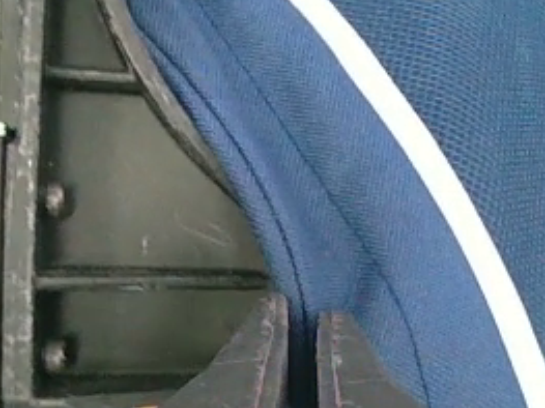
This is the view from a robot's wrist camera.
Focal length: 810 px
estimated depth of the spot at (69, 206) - 158mm
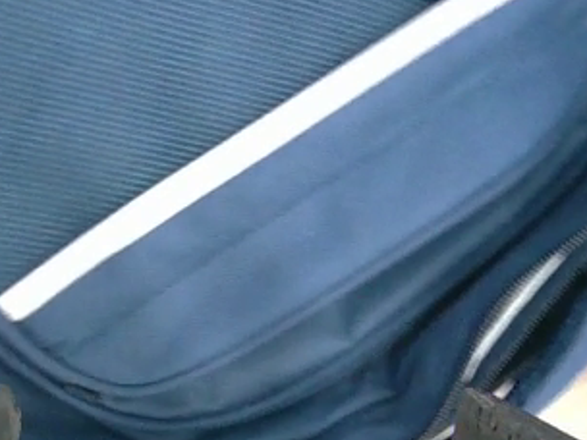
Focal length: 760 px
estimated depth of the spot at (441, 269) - 269mm
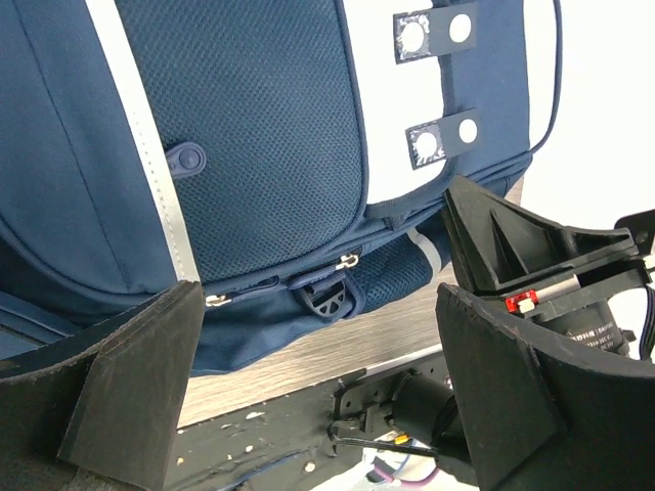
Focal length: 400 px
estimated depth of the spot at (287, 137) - 186mm
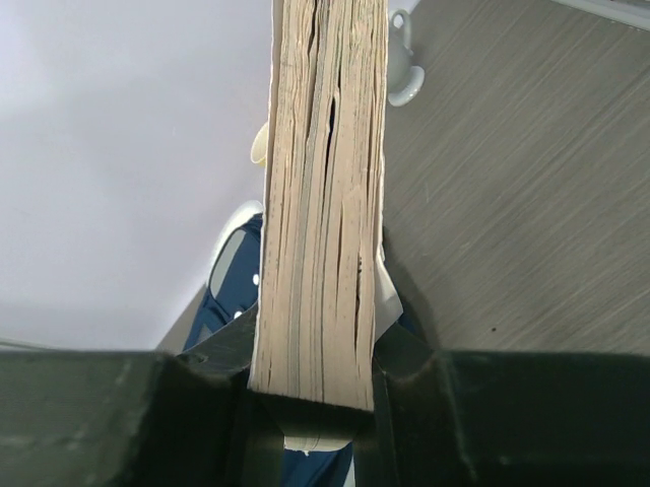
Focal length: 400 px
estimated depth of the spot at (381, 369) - 70mm
